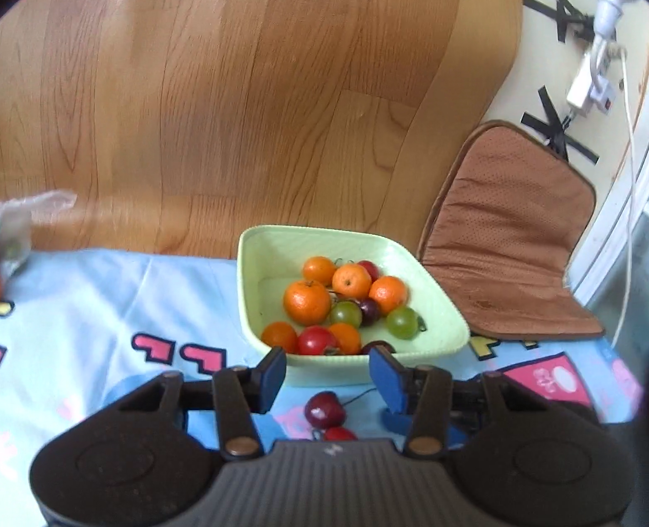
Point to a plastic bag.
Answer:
(18, 225)

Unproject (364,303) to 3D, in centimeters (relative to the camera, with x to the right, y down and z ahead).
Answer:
(3.6, 3.5, 27.4)

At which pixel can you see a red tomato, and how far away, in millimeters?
(316, 340), 205 millimeters

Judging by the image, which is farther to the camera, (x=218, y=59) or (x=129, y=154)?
(x=129, y=154)

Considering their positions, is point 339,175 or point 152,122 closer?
point 152,122

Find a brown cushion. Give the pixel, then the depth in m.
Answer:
[513, 245], 0.432 m

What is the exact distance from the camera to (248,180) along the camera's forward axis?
1.092 ft

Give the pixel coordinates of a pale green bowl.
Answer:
[251, 287]

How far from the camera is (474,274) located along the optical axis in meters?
0.410

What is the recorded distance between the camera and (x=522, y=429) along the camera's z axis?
0.174 ft

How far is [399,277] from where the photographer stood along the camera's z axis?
0.317 m

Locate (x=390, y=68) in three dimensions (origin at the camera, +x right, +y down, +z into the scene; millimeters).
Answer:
(65, -199, 264)

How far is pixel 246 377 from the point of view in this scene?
0.103 m

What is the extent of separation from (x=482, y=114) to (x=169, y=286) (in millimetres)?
398

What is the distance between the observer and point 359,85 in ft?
0.906

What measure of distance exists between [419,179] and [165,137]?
0.302 m

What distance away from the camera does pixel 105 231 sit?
11.77 inches

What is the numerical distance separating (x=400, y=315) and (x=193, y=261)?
216 millimetres

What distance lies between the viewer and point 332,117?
299mm

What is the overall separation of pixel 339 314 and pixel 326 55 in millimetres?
242

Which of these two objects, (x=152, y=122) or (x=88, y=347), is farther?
(x=152, y=122)

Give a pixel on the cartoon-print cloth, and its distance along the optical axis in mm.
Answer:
(97, 312), 214 mm

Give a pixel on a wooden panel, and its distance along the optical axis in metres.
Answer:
(243, 121), 0.285 metres
